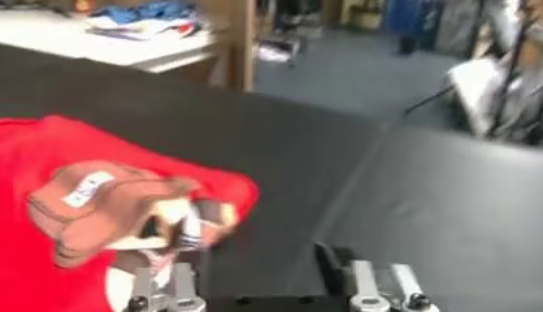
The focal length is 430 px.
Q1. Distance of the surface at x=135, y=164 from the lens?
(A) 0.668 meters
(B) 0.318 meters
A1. (B) 0.318 meters

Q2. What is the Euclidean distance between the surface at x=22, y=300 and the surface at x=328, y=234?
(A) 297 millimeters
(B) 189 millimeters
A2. (B) 189 millimeters

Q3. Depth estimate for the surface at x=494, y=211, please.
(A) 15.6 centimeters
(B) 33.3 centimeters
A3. (B) 33.3 centimeters

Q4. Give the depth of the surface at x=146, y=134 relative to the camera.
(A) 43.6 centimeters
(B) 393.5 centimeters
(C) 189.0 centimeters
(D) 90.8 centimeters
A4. (A) 43.6 centimeters

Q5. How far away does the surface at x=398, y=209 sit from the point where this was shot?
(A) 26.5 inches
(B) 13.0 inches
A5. (B) 13.0 inches

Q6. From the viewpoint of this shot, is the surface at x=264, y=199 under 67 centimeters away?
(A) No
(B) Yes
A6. (B) Yes

